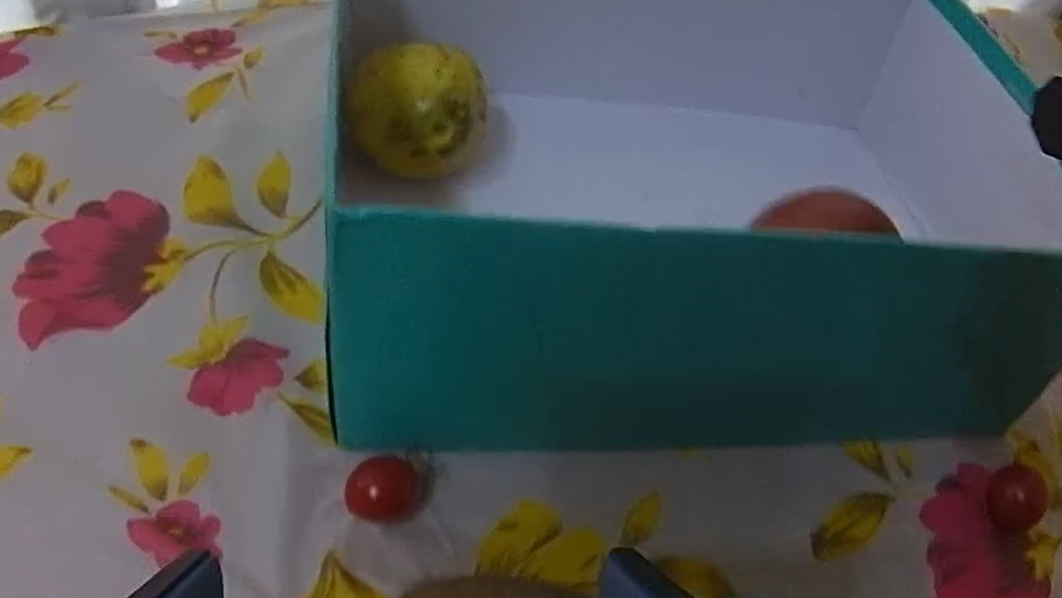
Query: Camera-to-teal box range (inches)? Roughly is fine.
Result: 9 inches.
Query: Determine the distance from the teal box located at (577, 291) to the red fruit located at (1015, 492). Measure in inches. Roughly is fine.
Result: 8 inches.
Query: How wide is the yellow speckled pear located at (413, 106) from the gripper's point of view (inches)? Roughly is fine.
Result: 2 inches.
